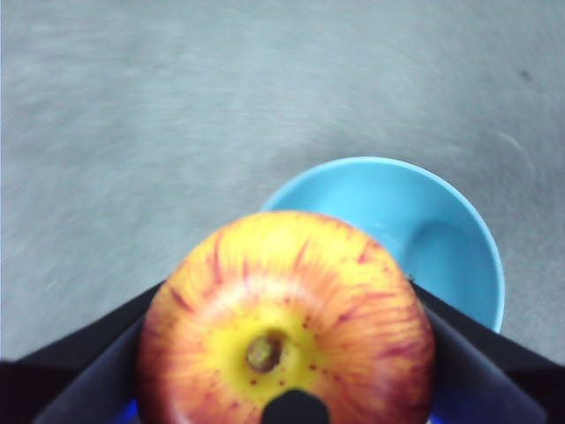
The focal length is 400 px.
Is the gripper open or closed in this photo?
Closed around an apple

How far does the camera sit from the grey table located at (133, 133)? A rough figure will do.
~28 centimeters

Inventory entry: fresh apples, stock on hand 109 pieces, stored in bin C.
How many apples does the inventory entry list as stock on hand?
109 pieces

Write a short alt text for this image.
A red-and-yellow apple in front of a blue bowl on a grey surface.

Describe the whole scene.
A red-and-yellow apple fills the lower part of the view, between the dark fingers of a gripper. Behind it, a round blue bowl sits on a plain grey surface and is partly hidden by the fruit.

